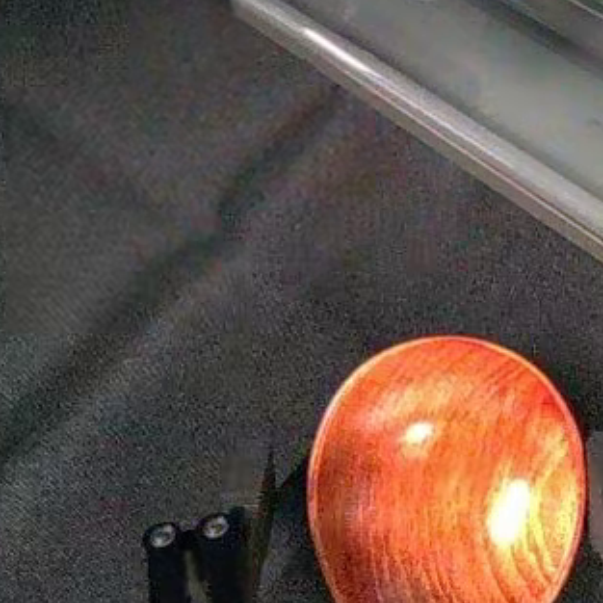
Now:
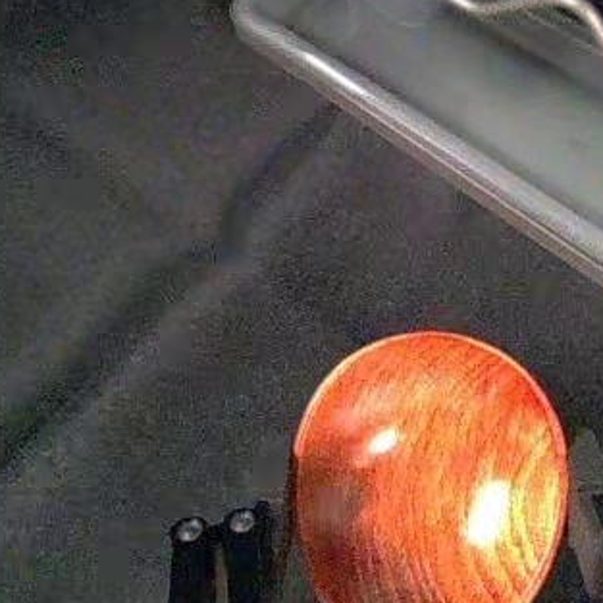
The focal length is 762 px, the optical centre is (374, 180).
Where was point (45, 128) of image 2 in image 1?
[28, 112]
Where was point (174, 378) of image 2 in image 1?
[170, 382]
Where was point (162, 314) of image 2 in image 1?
[157, 314]
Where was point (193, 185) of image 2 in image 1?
[188, 174]
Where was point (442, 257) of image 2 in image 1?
[457, 249]
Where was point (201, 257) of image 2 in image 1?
[197, 251]
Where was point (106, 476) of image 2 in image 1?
[99, 489]
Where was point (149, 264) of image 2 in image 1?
[142, 259]
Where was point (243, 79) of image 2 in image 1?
[241, 58]
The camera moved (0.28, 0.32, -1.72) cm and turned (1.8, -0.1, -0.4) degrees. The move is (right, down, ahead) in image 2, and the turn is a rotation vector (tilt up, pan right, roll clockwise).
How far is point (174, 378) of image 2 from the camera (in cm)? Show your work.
Match in image 1: (170, 382)
Lens distortion: small
Without the rotation = (170, 382) rotated by (-1.8, 0.1, 0.4) degrees = (168, 406)
Shift in y = 406 − 378 = 28 px
Pixels from centre = 406 − 180 = 226 px
Depth = (focal length × move down − pixels from centre × move ahead) ÷ shift = (762 × 0.32 − 226 × (-1.72)) ÷ 28 = (243.84 − (-388.72)) ÷ 28 = 632.56 ÷ 28 = 22.6 cm
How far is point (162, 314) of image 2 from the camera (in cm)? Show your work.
Match in image 1: (157, 314)
Lens distortion: small
Without the rotation = (157, 314) rotated by (-1.8, 0.1, 0.4) degrees = (156, 337)
Shift in y = 337 − 314 = 23 px
Pixels from centre = 337 − 180 = 157 px
Depth = (focal length × move down − pixels from centre × move ahead) ÷ shift = (762 × 0.32 − 157 × (-1.72)) ÷ 23 = (243.84 − (-270.04)) ÷ 23 = 513.88 ÷ 23 = 22.3 cm
